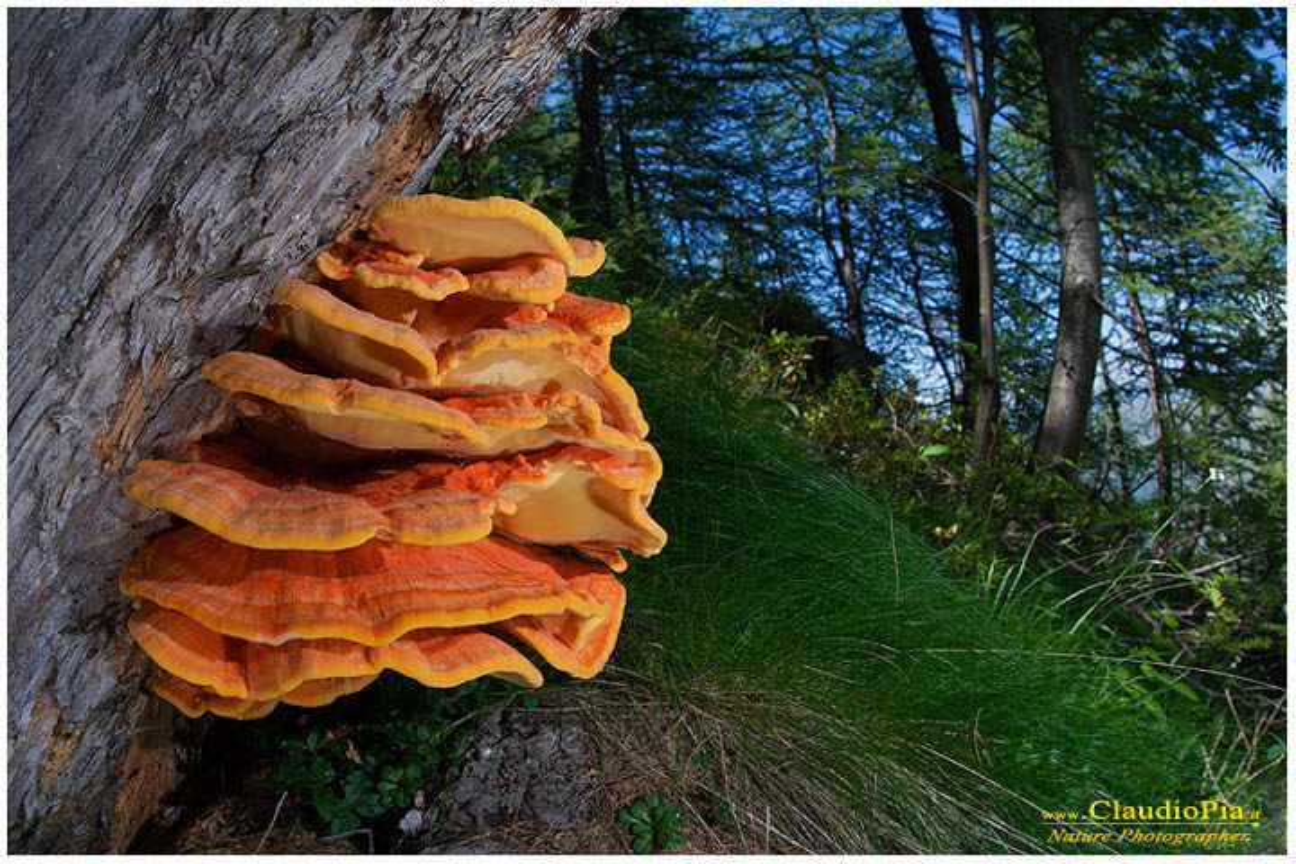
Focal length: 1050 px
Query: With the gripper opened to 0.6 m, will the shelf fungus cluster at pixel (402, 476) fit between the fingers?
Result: yes
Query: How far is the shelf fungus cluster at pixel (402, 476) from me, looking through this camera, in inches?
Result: 26.0 in
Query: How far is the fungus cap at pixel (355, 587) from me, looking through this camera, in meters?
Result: 0.624 m
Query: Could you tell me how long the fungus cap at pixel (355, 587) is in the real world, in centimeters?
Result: 28.5 cm
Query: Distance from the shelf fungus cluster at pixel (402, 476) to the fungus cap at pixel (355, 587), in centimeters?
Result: 7.6 cm
